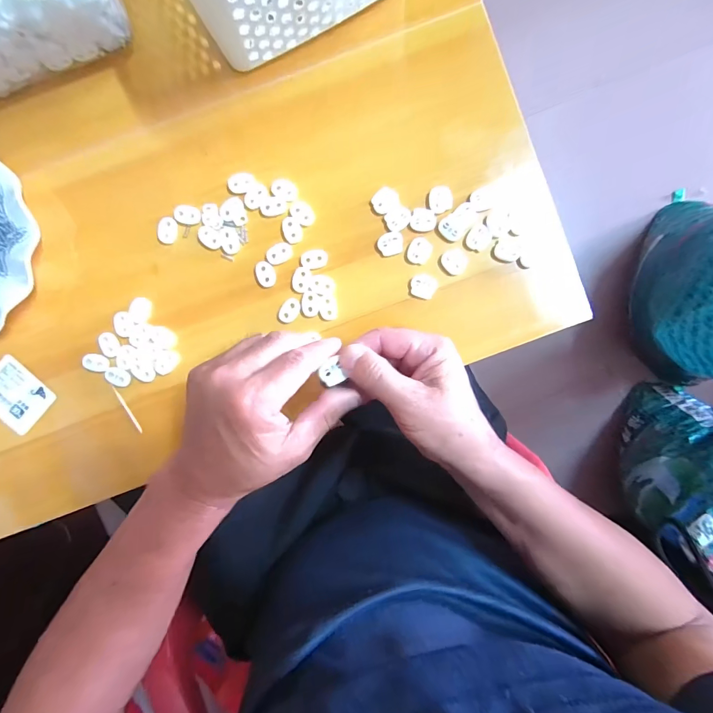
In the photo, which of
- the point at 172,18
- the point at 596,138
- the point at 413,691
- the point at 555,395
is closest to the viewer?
the point at 413,691

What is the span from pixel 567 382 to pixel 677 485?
256 millimetres

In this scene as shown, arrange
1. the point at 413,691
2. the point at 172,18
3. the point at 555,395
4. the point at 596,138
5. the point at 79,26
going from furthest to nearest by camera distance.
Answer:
the point at 596,138 → the point at 555,395 → the point at 172,18 → the point at 79,26 → the point at 413,691

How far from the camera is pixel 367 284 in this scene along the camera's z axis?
13.37 inches

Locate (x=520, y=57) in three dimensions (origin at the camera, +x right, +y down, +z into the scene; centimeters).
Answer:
(46.5, -84.8, 105.0)

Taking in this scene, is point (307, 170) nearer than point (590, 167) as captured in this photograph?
Yes

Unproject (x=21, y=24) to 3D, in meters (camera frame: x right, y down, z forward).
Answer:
(-0.244, -0.242, 0.270)

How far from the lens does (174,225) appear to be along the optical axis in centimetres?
33.3

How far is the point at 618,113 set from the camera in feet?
3.11

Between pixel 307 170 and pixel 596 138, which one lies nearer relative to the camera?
pixel 307 170

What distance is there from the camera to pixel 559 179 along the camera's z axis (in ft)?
3.56

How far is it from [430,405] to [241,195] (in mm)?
248

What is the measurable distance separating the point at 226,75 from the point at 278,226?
0.14 m

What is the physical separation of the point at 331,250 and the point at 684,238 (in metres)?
0.69

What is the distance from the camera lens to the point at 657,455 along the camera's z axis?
71.5cm

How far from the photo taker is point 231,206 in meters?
0.33

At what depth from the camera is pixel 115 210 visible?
33.6 cm

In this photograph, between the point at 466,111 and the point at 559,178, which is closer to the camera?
the point at 466,111

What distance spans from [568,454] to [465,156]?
74.2 cm

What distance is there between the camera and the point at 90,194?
33.6 cm

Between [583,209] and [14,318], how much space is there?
48.72 inches

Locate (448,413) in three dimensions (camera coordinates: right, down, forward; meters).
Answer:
(0.060, 0.037, 0.246)

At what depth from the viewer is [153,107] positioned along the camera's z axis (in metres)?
0.33
